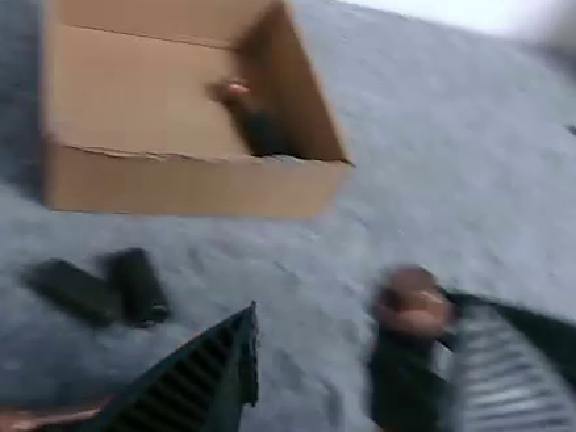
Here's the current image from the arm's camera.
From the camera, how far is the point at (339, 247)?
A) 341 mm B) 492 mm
A) 341 mm
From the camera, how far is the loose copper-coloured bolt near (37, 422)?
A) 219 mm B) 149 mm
A) 219 mm
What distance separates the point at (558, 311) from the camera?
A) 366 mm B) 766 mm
A) 366 mm
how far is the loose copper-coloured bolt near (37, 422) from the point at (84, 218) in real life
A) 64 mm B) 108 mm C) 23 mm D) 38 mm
B) 108 mm
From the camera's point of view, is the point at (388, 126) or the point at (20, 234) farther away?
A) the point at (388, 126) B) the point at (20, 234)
A) the point at (388, 126)
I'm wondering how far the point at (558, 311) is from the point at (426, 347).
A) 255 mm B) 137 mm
A) 255 mm
